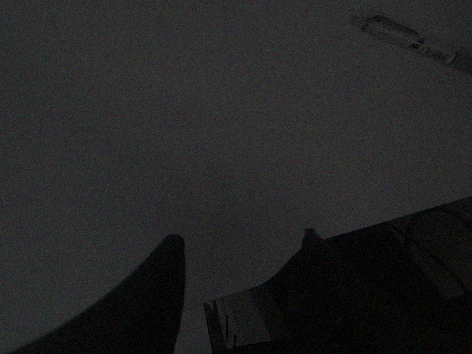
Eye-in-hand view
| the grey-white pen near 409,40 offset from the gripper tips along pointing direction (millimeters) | 214 |
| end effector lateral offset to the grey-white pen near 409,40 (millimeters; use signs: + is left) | -137 |
